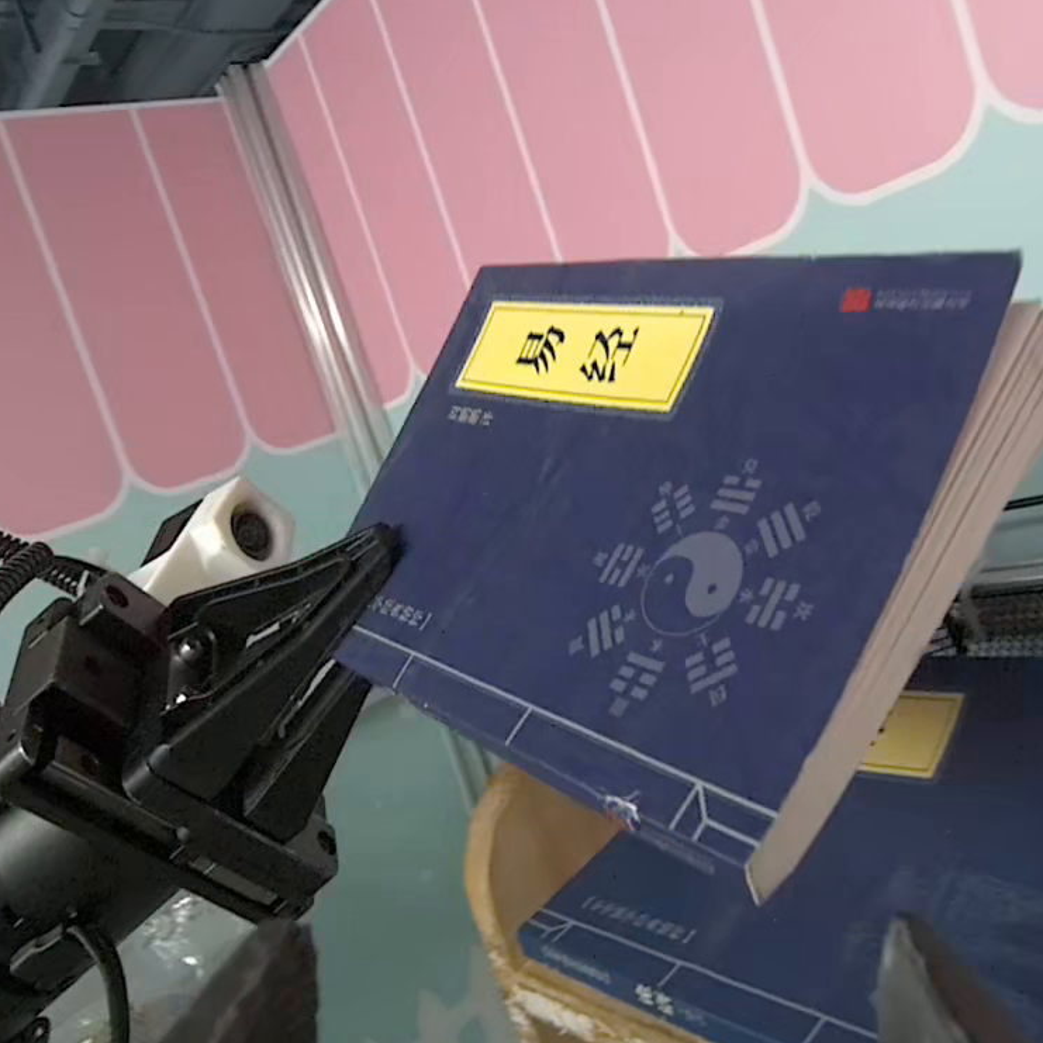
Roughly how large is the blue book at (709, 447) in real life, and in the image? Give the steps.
Real span: about 13.2 cm
Endpoints: (525, 766), (820, 258)
Apparent span = sqrt((820 - 525)^2 + (766 - 258)^2) = 587 px
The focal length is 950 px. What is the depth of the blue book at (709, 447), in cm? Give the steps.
Distance from the camera = focal length * real span / apparent span = 950 * 13.2 / 587 = 21.4 cm
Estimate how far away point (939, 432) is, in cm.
18.8
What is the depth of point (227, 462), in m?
0.816
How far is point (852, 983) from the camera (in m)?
0.223
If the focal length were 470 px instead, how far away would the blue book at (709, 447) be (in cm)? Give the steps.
Distance from the camera = focal length * real span / apparent span = 470 * 13.2 / 587 = 10.6 cm
